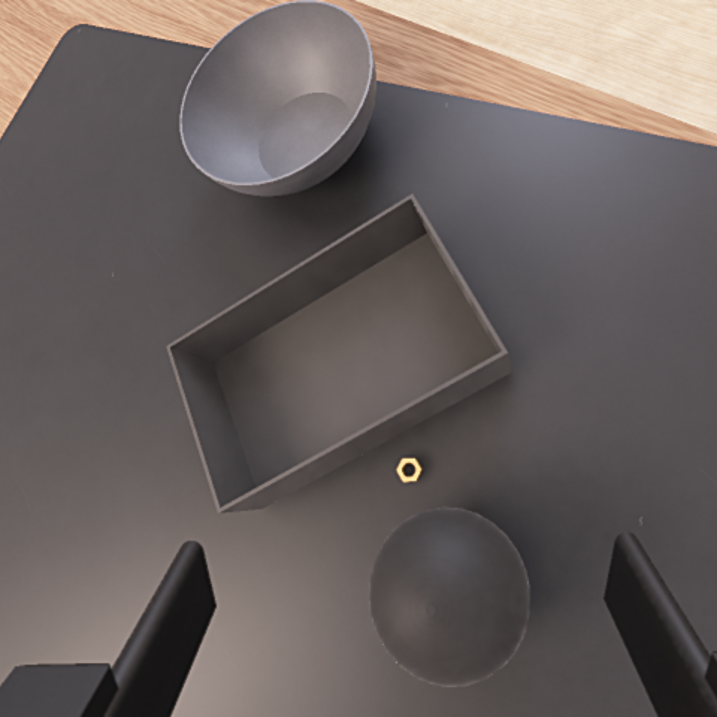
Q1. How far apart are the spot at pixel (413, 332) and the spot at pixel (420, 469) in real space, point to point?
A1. about 6.4 cm

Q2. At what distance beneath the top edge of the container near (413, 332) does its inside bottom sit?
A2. about 3.1 cm

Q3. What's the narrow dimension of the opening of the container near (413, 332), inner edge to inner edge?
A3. about 8.0 cm

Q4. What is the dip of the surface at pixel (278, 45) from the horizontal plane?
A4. about 60 degrees

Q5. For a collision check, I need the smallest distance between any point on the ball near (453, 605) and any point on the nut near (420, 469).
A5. about 2.0 cm

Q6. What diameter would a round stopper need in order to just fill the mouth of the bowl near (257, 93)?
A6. about 10.6 cm

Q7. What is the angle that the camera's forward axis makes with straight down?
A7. about 26 degrees

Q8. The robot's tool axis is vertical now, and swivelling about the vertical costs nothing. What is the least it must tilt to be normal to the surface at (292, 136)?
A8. about 0 degrees

